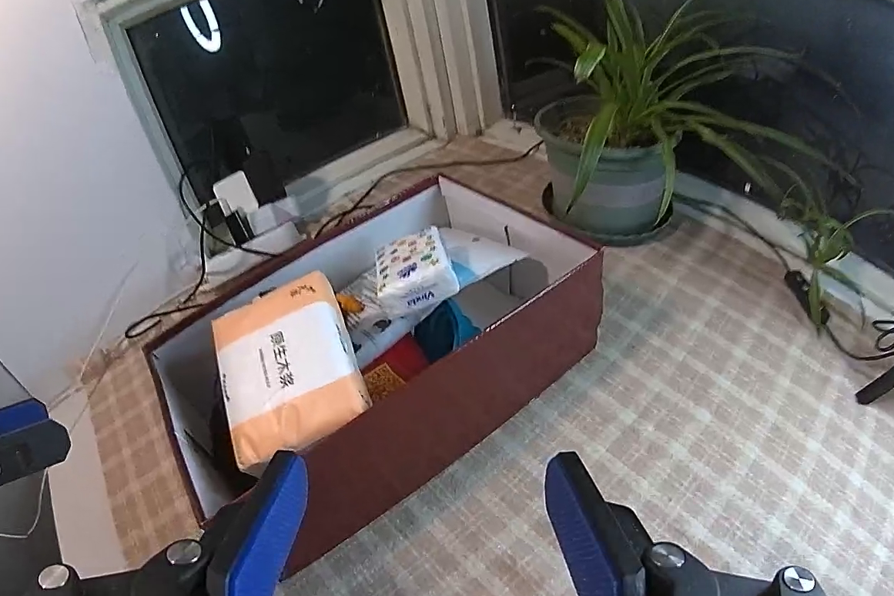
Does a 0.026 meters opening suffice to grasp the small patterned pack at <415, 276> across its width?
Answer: No
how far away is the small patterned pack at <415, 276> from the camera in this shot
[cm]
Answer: Roughly 31.8 centimeters
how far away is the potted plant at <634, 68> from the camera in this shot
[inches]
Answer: Roughly 14.2 inches
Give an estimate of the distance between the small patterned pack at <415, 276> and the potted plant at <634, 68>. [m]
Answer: Roughly 0.292 meters
